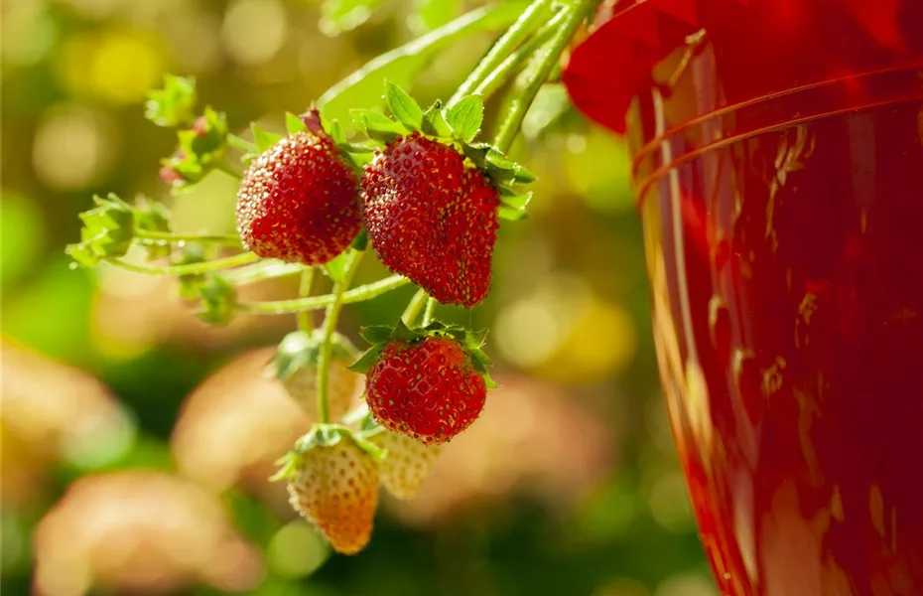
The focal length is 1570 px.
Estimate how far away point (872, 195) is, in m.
0.26
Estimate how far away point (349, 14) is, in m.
0.38
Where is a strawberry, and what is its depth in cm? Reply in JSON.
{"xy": [437, 195], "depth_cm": 26.7}
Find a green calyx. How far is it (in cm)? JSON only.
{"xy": [445, 132], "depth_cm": 27.3}
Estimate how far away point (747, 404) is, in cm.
27.5
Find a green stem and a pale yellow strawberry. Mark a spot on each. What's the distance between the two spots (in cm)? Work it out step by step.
Green stem: at (327, 299), depth: about 31.7 cm
Pale yellow strawberry: at (336, 493), depth: about 30.8 cm
Offset across the image: about 3.8 cm
Depth offset = 31.7 - 30.8 = 0.9 cm
Straight-line distance = sqrt(offset across the image^2 + depth offset^2) = sqrt(3.8^2 + 0.9^2) = 3.9 cm
